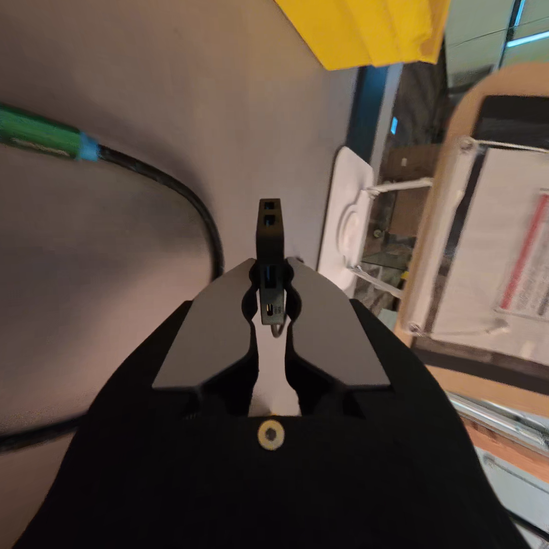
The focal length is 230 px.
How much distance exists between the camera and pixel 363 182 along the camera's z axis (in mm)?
400

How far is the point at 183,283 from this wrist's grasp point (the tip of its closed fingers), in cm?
7.7

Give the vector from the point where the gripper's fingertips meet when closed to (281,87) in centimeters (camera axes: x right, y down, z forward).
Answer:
(0.8, -16.1, 6.2)

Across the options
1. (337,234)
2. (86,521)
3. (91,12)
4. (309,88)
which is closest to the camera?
(86,521)

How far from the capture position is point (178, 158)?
152 mm

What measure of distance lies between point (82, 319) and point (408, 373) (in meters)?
0.162

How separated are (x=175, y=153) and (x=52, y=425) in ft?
0.584

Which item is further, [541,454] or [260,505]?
[541,454]

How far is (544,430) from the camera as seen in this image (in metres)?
3.165

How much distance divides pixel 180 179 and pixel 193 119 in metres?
0.041

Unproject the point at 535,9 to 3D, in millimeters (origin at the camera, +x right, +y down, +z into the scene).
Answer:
(3273, -3326, 2889)

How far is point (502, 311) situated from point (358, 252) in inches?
9.58

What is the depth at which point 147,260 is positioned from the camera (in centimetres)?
15.2

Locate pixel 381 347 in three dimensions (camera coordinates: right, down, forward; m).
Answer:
(0.035, 0.024, 0.075)

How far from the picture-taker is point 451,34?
10.753ft

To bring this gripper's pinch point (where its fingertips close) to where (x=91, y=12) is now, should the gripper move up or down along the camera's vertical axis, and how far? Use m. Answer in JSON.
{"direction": "up", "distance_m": 0.113}

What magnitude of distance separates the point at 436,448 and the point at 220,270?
172 mm

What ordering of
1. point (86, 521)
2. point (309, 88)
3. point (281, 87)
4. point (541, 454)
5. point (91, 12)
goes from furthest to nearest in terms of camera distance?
point (541, 454) > point (309, 88) > point (281, 87) > point (91, 12) > point (86, 521)

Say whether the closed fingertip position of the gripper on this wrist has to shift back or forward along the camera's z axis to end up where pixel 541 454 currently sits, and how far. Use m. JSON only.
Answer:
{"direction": "forward", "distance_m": 1.803}

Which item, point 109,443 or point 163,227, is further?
point 163,227

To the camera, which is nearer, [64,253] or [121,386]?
[121,386]

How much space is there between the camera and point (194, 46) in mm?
143

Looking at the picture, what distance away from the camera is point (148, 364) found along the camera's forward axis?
69 millimetres

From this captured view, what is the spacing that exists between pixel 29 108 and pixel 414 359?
17.9 centimetres

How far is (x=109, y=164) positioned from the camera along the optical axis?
4.90 inches

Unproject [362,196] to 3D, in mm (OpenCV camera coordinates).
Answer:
(152, -134, 397)

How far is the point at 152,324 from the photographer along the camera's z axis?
16.5 cm
